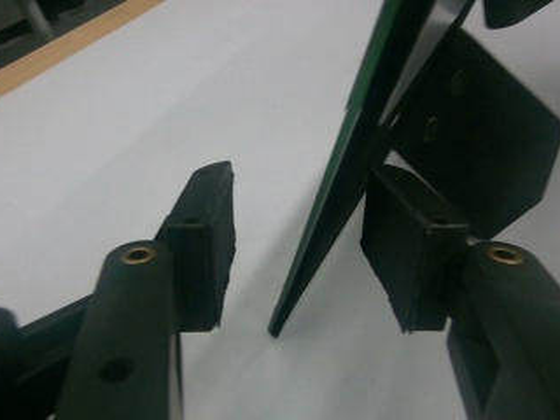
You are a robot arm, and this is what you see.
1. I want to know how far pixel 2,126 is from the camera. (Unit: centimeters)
~28.2cm
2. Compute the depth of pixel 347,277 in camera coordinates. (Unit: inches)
~7.3in
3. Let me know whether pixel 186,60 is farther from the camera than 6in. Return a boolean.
true
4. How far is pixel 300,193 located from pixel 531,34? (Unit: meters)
~0.279m
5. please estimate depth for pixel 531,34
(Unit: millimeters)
~334mm
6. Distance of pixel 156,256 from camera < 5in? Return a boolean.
true
